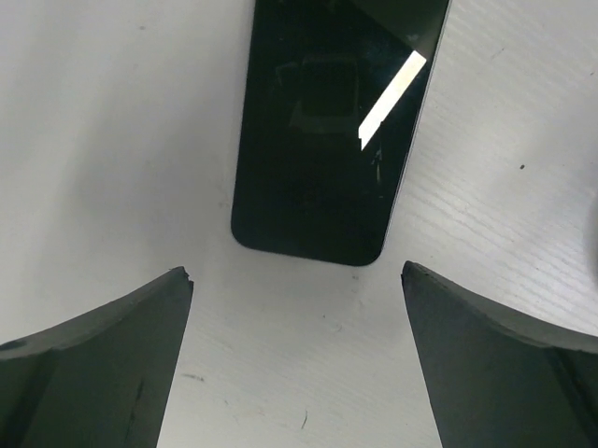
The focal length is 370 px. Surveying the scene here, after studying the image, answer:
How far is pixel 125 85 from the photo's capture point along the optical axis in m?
0.153

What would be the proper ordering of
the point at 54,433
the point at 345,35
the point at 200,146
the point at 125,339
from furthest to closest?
1. the point at 200,146
2. the point at 345,35
3. the point at 125,339
4. the point at 54,433

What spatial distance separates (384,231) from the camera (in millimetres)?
167

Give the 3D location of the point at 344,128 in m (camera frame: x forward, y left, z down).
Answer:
(0.151, -0.018, -0.042)

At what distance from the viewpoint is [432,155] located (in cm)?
15.8

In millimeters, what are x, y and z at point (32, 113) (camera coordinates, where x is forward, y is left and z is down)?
(158, 118, -51)

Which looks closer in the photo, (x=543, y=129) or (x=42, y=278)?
(x=543, y=129)

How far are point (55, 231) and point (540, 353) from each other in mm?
199

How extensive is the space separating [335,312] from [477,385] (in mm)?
101

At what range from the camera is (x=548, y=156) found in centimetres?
15.6

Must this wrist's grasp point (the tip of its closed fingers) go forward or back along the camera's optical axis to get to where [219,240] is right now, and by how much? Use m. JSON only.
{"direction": "forward", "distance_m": 0.026}

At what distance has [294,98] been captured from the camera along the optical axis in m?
0.148

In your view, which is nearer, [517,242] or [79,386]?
[79,386]

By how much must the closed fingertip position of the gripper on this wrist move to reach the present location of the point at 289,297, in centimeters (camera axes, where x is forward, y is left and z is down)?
(3.5, 0.4, 1.7)

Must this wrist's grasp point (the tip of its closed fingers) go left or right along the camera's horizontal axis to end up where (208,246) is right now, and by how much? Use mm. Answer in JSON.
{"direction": "left", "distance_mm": 43}

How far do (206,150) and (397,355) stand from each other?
14.2 centimetres

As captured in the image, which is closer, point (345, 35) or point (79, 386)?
point (79, 386)

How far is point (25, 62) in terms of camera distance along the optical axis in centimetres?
15.1

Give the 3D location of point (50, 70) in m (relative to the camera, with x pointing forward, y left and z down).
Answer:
(0.152, 0.105, -0.067)

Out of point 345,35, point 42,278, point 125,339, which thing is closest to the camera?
point 125,339

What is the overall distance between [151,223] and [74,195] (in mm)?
38

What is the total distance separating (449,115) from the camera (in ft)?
0.499

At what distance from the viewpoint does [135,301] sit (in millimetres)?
105

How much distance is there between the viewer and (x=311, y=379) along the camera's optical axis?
0.659ft

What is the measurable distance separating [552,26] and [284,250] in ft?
0.464

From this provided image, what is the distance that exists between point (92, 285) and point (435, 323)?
0.166 meters

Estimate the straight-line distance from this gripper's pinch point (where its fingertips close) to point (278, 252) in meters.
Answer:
0.026
